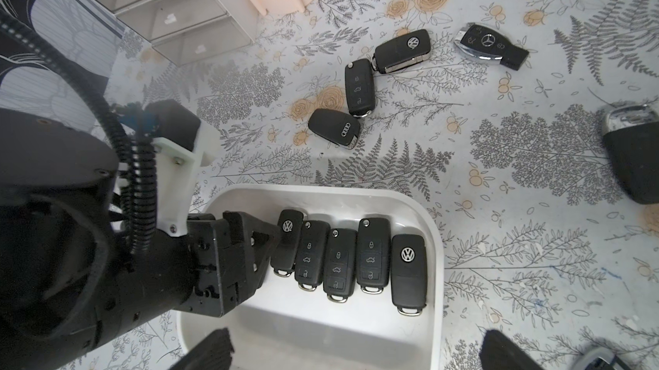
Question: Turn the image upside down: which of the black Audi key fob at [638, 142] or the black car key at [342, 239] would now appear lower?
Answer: the black Audi key fob

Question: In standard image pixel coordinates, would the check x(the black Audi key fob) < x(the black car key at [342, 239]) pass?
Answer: no

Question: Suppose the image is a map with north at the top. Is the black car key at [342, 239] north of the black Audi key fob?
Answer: no

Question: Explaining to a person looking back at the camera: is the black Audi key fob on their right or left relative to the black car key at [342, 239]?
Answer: left

